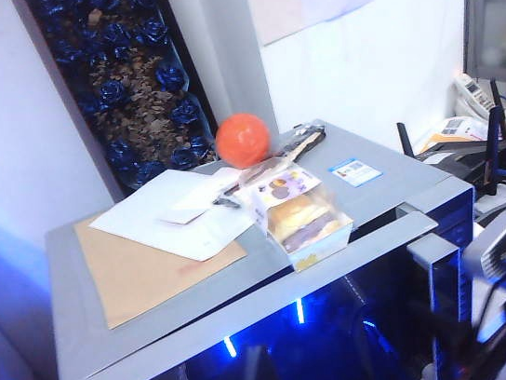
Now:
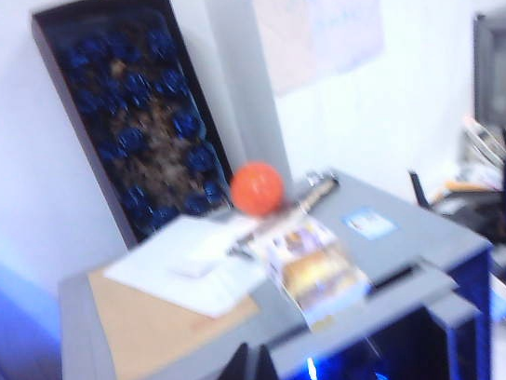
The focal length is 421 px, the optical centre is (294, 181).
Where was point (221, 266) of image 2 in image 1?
[207, 214]
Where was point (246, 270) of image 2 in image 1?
[231, 217]
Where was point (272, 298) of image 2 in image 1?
[257, 242]
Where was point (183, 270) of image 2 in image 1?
[170, 219]
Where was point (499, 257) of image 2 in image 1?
[482, 205]
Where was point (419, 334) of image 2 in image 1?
[400, 274]
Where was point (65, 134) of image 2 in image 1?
[44, 87]
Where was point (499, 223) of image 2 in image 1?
[484, 173]
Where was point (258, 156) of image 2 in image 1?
[244, 110]
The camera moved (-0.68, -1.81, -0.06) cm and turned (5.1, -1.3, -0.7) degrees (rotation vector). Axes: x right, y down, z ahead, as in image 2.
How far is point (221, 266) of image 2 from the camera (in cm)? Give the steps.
Same point in image 1: (207, 214)
Lens distortion: small
Without the rotation = (207, 214) rotated by (-5.1, 1.3, 0.7) degrees = (215, 251)
Parallax in y = 251 - 266 = -15 px
Pixels from centre = 251 - 181 = 70 px
Depth = (focal length × move down - pixels from centre × move ahead) / parallax = (421 × (-1.81) - 70 × (-0.06)) / (-15) = (-762.01 - (-4.2)) / (-15) = -757.81 / (-15) = 50.5 cm
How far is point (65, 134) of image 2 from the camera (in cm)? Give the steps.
Same point in image 1: (44, 87)
Lens distortion: small
Without the rotation = (44, 87) rotated by (-5.1, 1.3, 0.7) degrees = (61, 124)
Parallax in y = 124 - 134 = -10 px
Pixels from centre = 124 - 181 = -57 px
Depth = (focal length × move down - pixels from centre × move ahead) / parallax = (421 × (-1.81) - (-57) × (-0.06)) / (-10) = (-762.01 - 3.42) / (-10) = -765.43 / (-10) = 76.5 cm
